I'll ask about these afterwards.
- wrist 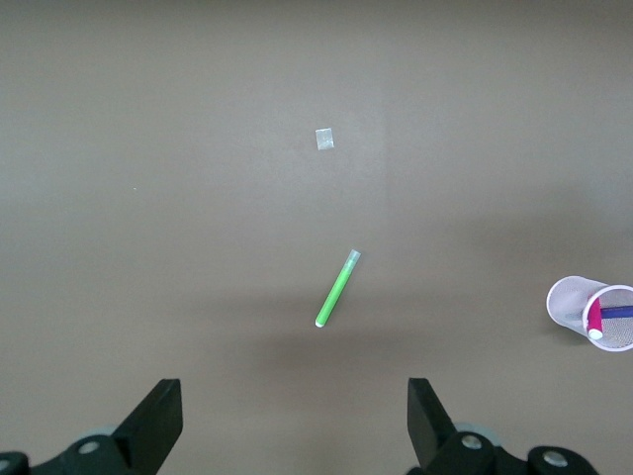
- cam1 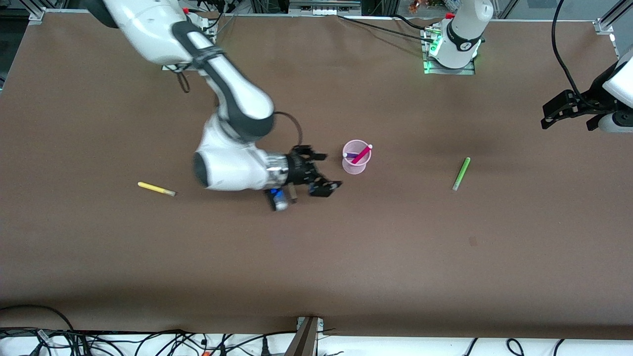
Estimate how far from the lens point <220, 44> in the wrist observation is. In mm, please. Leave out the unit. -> 569
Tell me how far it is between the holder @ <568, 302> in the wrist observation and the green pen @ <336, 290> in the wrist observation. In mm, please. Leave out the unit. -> 337
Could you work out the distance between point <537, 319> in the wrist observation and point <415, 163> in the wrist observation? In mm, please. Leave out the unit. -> 312
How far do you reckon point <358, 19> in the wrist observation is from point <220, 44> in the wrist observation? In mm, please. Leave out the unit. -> 208
